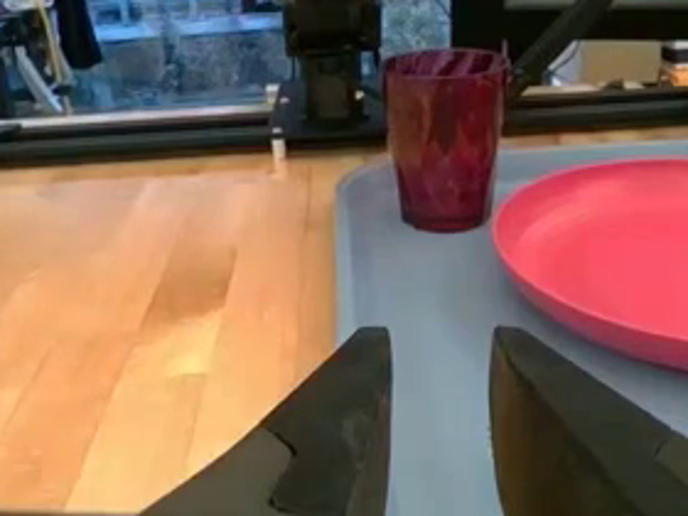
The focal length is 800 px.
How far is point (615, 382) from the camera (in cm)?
39.3
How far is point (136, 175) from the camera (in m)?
0.72
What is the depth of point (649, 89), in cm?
80.4
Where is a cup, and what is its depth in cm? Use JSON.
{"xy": [441, 82], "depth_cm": 51.7}
